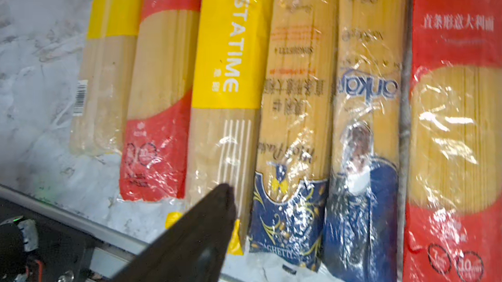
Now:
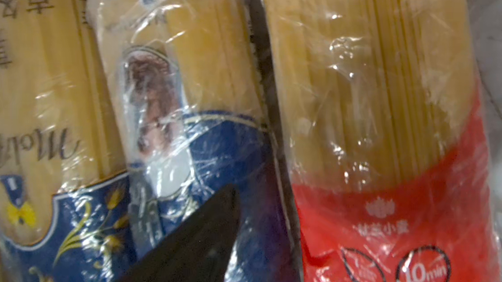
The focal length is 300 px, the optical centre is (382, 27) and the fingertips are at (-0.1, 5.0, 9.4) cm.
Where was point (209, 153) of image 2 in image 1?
[377, 177]
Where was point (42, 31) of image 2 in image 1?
[316, 103]
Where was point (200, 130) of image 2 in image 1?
[376, 165]
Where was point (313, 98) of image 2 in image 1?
[428, 163]
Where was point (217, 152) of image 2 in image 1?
[380, 178]
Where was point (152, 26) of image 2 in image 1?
[367, 114]
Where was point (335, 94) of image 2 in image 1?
[440, 164]
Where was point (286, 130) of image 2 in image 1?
[410, 175]
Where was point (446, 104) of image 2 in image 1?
[491, 183]
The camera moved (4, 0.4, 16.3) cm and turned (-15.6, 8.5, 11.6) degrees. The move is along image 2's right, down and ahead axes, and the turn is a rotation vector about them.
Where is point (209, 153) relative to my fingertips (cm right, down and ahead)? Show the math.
In image 1: (377, 177)
Lens distortion: small
Corrected for the turn = (377, 177) rotated by (15.6, -8.5, -11.6) degrees = (355, 89)
Shift in x = 355 − 209 = 146 px
Pixels from centre = 355 − 382 = -27 px
Depth = (focal length × move right − pixels from centre × move ahead) / shift = (300 × 4 − (-27) × 16.3) / 146 = (1200 − (-440.1)) / 146 = 1640.1 / 146 = 11.2 cm
Right of the camera ≈ -6.5 cm
Down from the camera ≈ 4.4 cm
From the fingertips = (right, down, depth) − fingertips = (-6.5, 4.4, 11.2) − (-0.1, 5.0, 9.4) = (-6.4, -0.6, 1.8) cm
Is that point where the fingertips would close? no
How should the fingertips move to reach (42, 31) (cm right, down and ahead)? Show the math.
In image 1: (316, 103)
Lens distortion: small
Corrected for the turn = (316, 103) rotated by (15.6, -8.5, -11.6) degrees = (280, 38)
Shift in x = 280 − 42 = 238 px
Pixels from centre = 280 − 382 = -102 px
Depth = (focal length × move right − pixels from centre × move ahead) / shift = (300 × 4 − (-102) × 16.3) / 238 = (1200 − (-1662.6)) / 238 = 2862.6 / 238 = 12.0 cm
Right of the camera = (x − centre x) × depth / focal length = (42 − 382) × 12.0 / 300 = -13.6 cm
Down from the camera = (y − centre y) × depth / focal length = (31 − 27) × 12.0 / 300 = 0.2 cm
From the fingertips = (right, down, depth) − fingertips = (-13.6, 0.2, 12.0) − (-0.1, 5.0, 9.4) = (-13.5, -4.8, 2.6) cm
Is that point where the fingertips would close? no
